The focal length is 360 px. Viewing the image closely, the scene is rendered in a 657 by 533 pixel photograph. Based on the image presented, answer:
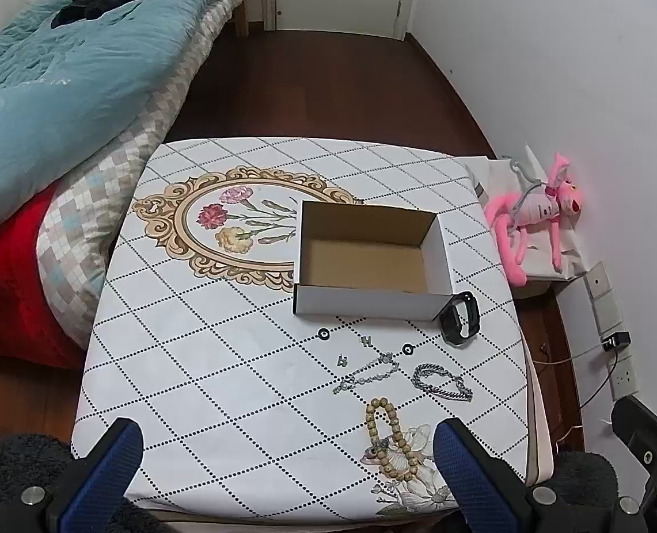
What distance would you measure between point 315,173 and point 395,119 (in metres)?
1.087

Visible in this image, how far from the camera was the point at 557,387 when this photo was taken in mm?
855

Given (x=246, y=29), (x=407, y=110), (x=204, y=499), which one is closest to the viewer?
(x=204, y=499)

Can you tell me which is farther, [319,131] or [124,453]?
[319,131]

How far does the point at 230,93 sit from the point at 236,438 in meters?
1.544

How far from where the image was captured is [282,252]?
462mm

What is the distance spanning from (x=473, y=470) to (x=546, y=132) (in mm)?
1195

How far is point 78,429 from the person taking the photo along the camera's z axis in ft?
0.982

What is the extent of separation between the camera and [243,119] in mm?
1338

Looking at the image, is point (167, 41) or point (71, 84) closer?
point (71, 84)

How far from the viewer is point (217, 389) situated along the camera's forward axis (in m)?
0.355

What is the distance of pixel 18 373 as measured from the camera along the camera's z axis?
658 millimetres

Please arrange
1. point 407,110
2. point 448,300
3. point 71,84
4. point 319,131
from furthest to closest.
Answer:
1. point 407,110
2. point 319,131
3. point 71,84
4. point 448,300

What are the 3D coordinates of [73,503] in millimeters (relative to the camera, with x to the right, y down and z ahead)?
(-57, 53, 51)

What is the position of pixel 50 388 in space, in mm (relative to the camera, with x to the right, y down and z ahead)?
(-708, 291, 658)

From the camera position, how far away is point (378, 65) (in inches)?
69.98

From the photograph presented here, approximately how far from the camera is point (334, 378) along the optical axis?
37.9 cm

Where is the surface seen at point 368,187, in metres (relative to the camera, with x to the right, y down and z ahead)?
(0.065, -0.126, 0.548)

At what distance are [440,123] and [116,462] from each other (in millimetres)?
1698

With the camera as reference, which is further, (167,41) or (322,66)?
(322,66)

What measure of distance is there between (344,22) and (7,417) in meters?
2.654

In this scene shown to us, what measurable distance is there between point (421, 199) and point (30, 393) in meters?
1.023

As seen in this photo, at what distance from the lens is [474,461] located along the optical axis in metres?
0.081
